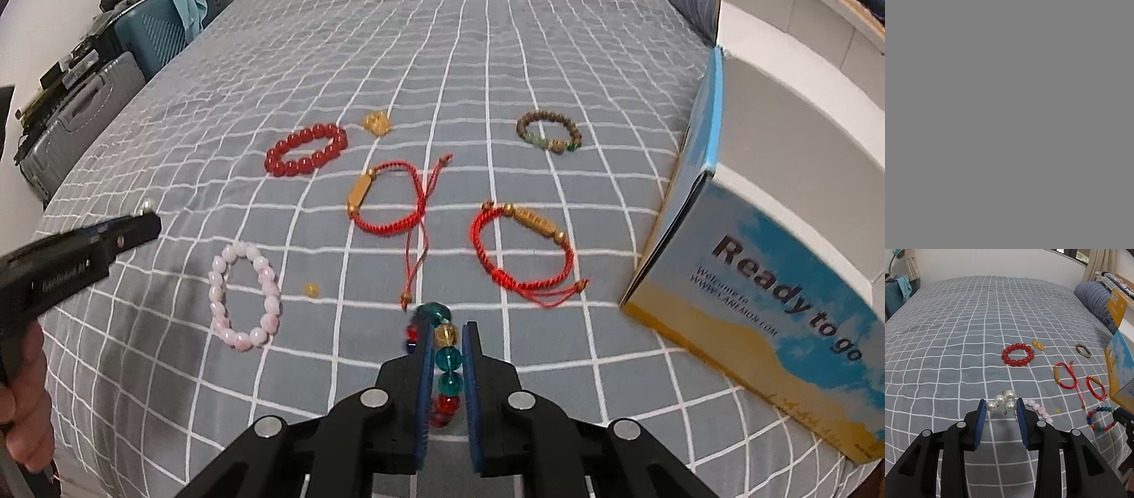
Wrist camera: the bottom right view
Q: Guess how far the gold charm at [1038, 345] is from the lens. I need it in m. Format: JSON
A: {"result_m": 0.300}
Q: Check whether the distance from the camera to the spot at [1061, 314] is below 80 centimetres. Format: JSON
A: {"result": true}
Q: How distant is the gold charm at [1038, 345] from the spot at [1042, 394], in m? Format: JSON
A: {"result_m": 0.144}
